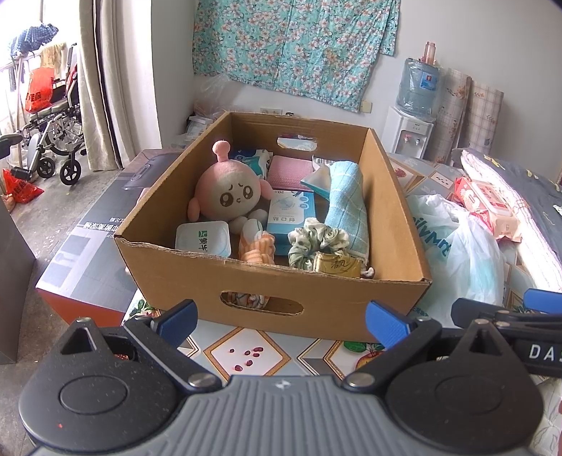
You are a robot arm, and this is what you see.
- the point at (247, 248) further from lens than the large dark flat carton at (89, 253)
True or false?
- False
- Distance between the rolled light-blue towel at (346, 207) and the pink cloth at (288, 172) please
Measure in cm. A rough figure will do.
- 15 cm
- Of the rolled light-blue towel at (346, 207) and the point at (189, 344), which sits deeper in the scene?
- The rolled light-blue towel at (346, 207)
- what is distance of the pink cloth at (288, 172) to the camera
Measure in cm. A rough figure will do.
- 47 cm
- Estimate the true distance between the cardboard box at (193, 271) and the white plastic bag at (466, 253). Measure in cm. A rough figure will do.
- 28 cm
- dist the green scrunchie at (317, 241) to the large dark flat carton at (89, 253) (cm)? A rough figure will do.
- 41 cm
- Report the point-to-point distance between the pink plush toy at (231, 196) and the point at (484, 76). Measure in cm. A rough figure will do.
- 214 cm
